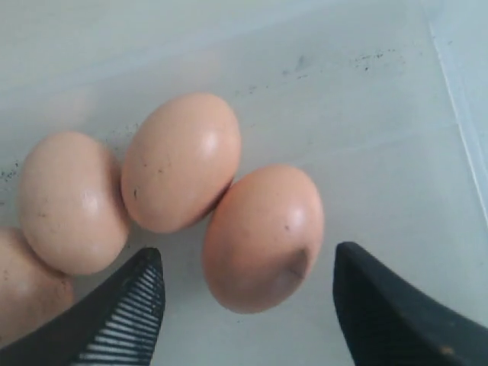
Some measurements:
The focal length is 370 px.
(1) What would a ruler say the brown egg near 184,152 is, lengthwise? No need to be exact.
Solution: 0.06 meters
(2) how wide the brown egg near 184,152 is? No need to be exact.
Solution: 0.04 meters
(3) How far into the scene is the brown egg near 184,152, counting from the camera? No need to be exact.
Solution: 0.13 meters
